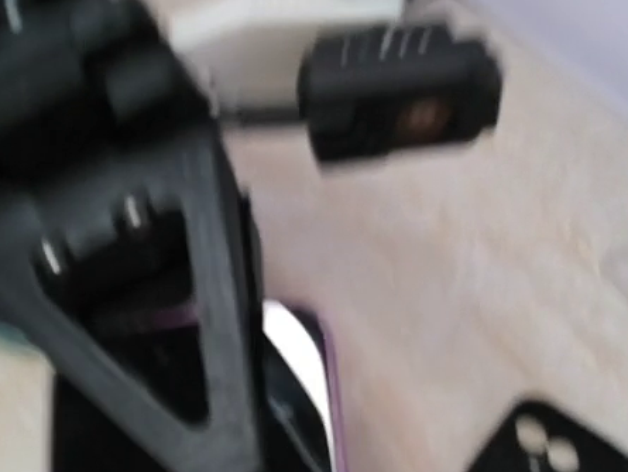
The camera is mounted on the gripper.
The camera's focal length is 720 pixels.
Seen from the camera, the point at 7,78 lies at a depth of 0.14 meters.
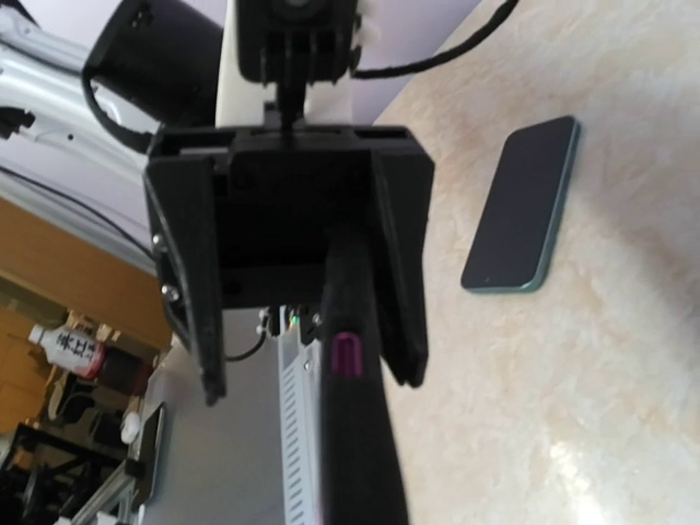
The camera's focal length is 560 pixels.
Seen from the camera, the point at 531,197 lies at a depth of 0.39 meters.
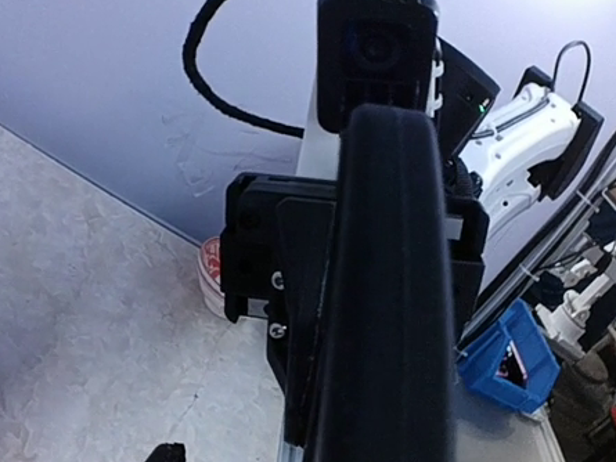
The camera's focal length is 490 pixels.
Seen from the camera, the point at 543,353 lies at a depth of 0.81 meters.
